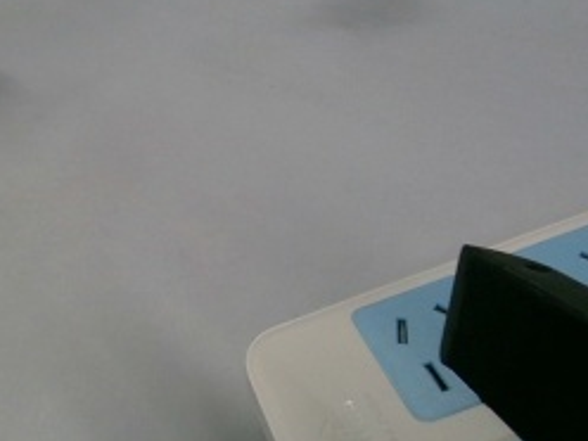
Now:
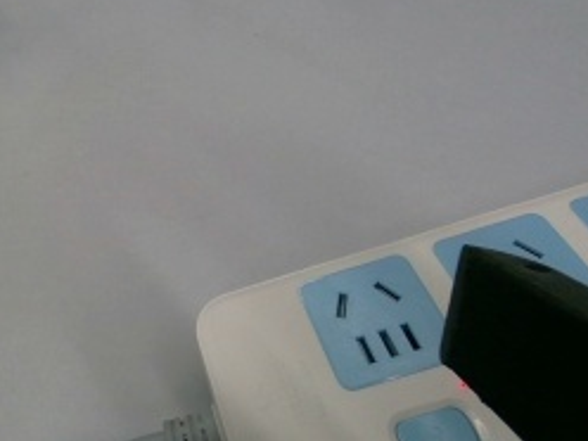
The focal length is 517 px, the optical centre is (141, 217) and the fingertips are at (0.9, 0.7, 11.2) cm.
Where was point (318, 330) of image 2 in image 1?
[380, 359]
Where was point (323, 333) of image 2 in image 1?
[386, 361]
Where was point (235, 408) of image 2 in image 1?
out of view
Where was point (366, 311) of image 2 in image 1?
[429, 336]
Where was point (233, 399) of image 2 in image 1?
[294, 438]
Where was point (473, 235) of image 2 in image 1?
[532, 250]
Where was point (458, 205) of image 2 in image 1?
[502, 226]
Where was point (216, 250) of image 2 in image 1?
[253, 291]
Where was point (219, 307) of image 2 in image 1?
[267, 340]
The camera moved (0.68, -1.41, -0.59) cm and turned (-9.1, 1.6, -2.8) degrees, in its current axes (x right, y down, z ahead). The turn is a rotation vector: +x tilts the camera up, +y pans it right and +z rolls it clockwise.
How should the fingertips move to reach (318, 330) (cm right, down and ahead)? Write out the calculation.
Match in image 1: (380, 359)
Lens distortion: small
Corrected for the turn = (380, 359) rotated by (9.1, -1.6, 2.8) degrees = (351, 283)
Shift in y = 283 - 330 = -47 px
Pixels from centre = 283 - 217 = 66 px
Depth = (focal length × move down - pixels from centre × move ahead) / shift = (517 × (-1.41) - 66 × (-0.59)) / (-47) = (-728.97 - (-38.94)) / (-47) = -690.03 / (-47) = 14.7 cm
Right of the camera = (x - centre x) × depth / focal length = (318 - 141) × 14.7 / 517 = 5.0 cm
Down from the camera = (y - centre y) × depth / focal length = (330 - 217) × 14.7 / 517 = 3.2 cm
From the fingertips = (right, down, depth) - fingertips = (5.0, 3.2, 14.7) - (0.9, 0.7, 11.2) = (4.1, 2.5, 3.5) cm
Is that point where the fingertips would close? no
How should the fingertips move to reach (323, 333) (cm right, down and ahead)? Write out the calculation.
Match in image 1: (386, 361)
Lens distortion: small
Corrected for the turn = (386, 361) rotated by (9.1, -1.6, 2.8) degrees = (356, 285)
Shift in y = 285 - 333 = -48 px
Pixels from centre = 285 - 217 = 68 px
Depth = (focal length × move down - pixels from centre × move ahead) / shift = (517 × (-1.41) - 68 × (-0.59)) / (-48) = (-728.97 - (-40.12)) / (-48) = -688.85 / (-48) = 14.4 cm
Right of the camera = (x - centre x) × depth / focal length = (323 - 141) × 14.4 / 517 = 5.1 cm
Down from the camera = (y - centre y) × depth / focal length = (333 - 217) × 14.4 / 517 = 3.2 cm
From the fingertips = (right, down, depth) - fingertips = (5.1, 3.2, 14.4) - (0.9, 0.7, 11.2) = (4.2, 2.5, 3.2) cm
Is that point where the fingertips would close? no
